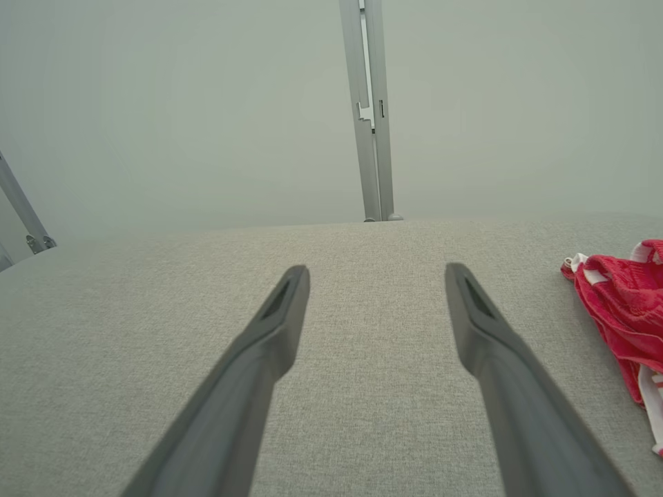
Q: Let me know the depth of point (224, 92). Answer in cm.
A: 65.6 cm
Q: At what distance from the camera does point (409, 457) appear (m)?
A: 0.207 m
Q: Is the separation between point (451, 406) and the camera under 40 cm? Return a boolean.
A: true
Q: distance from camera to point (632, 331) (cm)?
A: 21.1 cm
